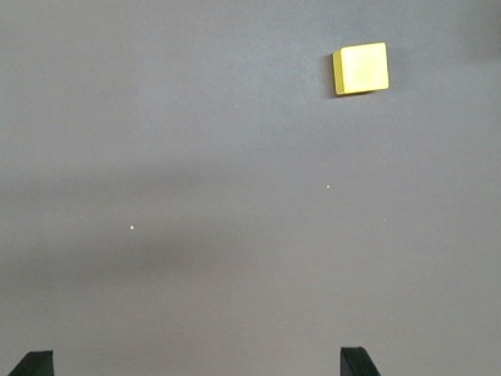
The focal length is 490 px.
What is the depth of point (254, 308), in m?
0.617
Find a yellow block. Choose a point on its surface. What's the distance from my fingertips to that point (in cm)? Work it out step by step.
Where the fingertips would meet: at (198, 357), depth ≈ 16.4 cm
Yellow block: at (361, 65), depth ≈ 52.7 cm
Forward = object depth − fingertip depth = 52.7 − 16.4 = 36.3 cm
Right of the fingertips ≈ 15.4 cm
Down from the fingertips ≈ -18.5 cm
Distance = √(forward² + right² + down²) = √(36.3² + 15.4² + (-18.5)²) = 43.6 cm
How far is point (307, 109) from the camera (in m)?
0.580
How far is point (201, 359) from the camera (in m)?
0.628
